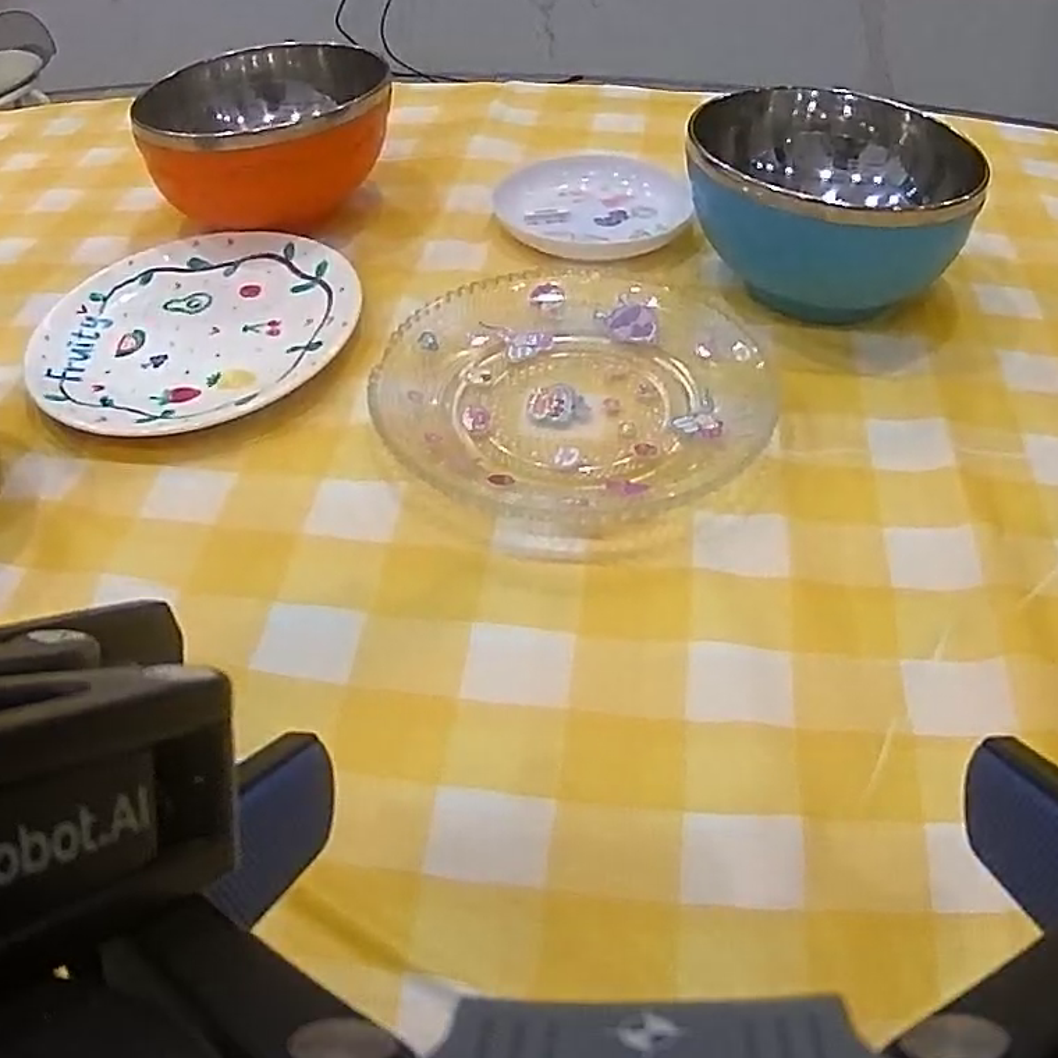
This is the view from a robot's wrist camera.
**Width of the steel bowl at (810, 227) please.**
about 0.113 meters

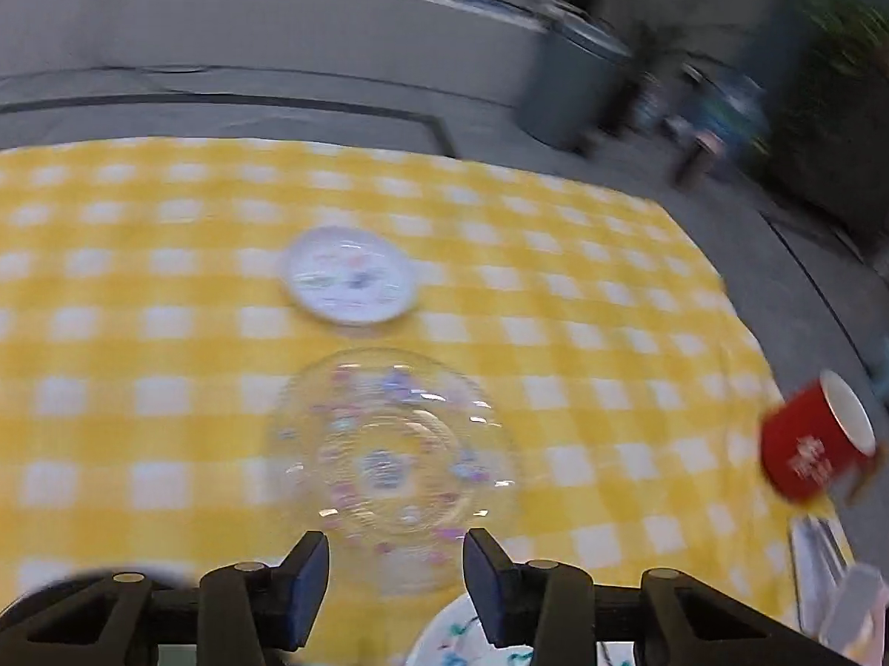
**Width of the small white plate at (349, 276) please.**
about 0.094 meters

